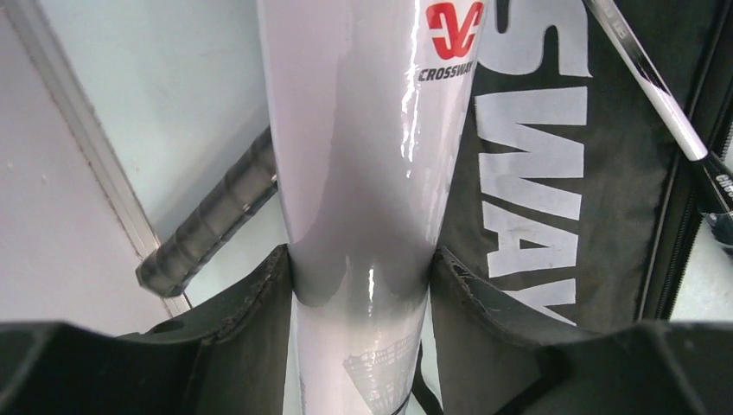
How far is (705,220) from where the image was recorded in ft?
0.615

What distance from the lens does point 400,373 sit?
14.9 cm

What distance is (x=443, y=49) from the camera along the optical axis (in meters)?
0.082

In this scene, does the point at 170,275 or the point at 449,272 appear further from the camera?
the point at 170,275

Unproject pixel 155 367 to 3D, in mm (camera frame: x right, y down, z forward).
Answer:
(-29, 21, 49)

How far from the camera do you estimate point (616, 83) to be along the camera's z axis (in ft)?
0.529

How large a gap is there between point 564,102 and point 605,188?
50mm

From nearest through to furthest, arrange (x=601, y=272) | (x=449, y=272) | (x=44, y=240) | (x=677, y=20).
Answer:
1. (x=449, y=272)
2. (x=677, y=20)
3. (x=601, y=272)
4. (x=44, y=240)

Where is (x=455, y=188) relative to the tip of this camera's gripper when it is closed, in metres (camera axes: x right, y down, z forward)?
(0.047, -0.029, 0.044)

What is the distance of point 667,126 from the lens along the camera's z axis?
0.158 metres

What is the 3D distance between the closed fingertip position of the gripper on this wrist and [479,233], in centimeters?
8.3

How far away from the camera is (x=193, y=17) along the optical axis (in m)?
0.171

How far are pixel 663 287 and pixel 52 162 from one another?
1.253ft

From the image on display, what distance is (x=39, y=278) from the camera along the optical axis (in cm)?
23.1

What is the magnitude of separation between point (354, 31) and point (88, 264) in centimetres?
28.3

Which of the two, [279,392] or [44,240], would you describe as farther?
[44,240]

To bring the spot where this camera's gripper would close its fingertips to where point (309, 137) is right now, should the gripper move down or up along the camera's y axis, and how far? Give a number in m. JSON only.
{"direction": "up", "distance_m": 0.035}

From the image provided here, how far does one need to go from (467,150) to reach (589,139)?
0.056 meters

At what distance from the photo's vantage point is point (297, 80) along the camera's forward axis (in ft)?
0.283

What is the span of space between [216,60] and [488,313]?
16.8 cm

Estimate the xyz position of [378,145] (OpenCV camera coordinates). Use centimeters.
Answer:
(0.2, -1.5, 9.0)

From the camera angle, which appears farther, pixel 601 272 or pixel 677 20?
pixel 601 272

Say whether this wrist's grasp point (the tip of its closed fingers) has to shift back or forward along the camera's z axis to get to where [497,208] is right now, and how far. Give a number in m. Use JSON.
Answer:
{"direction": "forward", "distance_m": 0.047}

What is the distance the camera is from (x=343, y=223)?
4.06 inches

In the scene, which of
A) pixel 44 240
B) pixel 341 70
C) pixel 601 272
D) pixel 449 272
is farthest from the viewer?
pixel 44 240

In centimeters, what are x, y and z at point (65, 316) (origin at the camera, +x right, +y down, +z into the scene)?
(-20.1, 7.2, 24.4)

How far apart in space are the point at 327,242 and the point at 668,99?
150 mm
